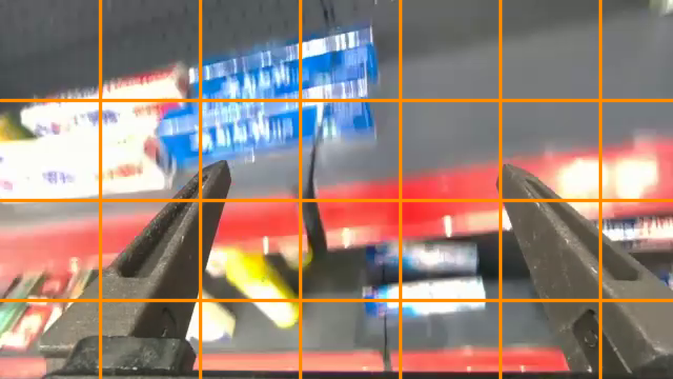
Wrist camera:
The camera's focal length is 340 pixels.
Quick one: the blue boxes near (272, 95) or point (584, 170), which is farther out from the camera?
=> blue boxes near (272, 95)
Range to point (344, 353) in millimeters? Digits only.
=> 594
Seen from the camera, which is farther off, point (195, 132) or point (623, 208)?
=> point (195, 132)
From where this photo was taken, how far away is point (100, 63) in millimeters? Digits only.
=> 526
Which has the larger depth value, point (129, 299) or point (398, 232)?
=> point (398, 232)
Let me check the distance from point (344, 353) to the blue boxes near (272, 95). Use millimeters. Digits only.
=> 481
